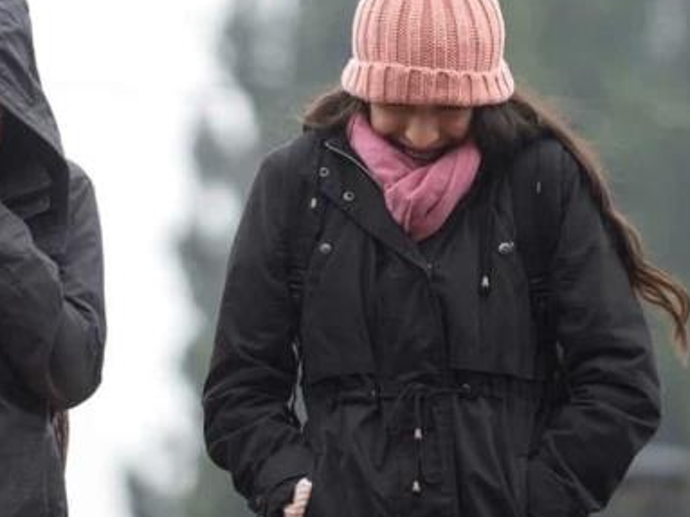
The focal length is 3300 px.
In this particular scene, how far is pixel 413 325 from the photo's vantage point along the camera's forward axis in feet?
16.4

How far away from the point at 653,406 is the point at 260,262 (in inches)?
25.4

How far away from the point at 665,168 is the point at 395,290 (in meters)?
13.1

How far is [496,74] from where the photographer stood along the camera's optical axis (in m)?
5.09

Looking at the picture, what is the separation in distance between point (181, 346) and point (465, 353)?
853 centimetres

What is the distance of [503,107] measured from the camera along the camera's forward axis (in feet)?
16.9

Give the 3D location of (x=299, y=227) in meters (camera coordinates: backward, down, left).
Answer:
(-5.08, -0.05, 0.07)

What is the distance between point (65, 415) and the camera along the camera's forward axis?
5.21 meters

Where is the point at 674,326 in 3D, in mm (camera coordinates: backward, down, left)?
(-5209, 108, -519)

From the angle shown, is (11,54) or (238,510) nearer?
(11,54)

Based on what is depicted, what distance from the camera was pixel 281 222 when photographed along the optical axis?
507cm

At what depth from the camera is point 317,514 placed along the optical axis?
195 inches

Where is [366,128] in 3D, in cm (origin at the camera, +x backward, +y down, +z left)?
(-513, -20, -3)

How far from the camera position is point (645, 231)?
23.5m

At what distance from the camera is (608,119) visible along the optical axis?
14.1 meters

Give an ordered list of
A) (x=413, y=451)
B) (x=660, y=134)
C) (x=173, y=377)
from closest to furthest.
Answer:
(x=413, y=451)
(x=173, y=377)
(x=660, y=134)

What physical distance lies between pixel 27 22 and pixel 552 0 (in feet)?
109

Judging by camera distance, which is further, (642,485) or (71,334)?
(642,485)

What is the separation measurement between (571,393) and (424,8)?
64 cm

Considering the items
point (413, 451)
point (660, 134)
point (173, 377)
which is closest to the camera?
point (413, 451)

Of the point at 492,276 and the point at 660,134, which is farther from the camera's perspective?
the point at 660,134

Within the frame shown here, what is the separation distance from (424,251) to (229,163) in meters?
10.4

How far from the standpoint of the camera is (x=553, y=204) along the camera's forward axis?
5.09 metres
